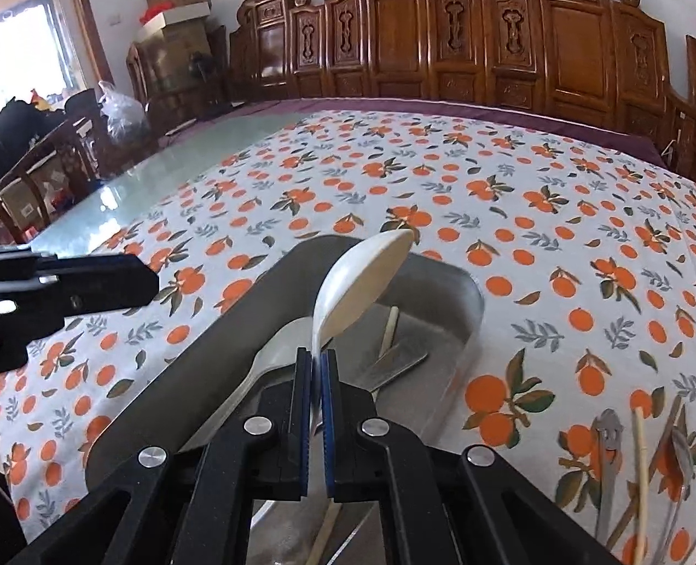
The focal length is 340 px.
Along the viewing direction, how far away is the spot at pixel (220, 555)? About 0.038 metres
Along the viewing direction, how far away is the spot at pixel (299, 345)? About 0.203 metres
Along the viewing direction, how far away is the spot at pixel (342, 541)? About 0.127 metres
Along the viewing direction, how far away is the spot at pixel (506, 378)? About 0.181 metres
Along the viewing direction, how far away is the spot at pixel (193, 425)? About 0.171 metres
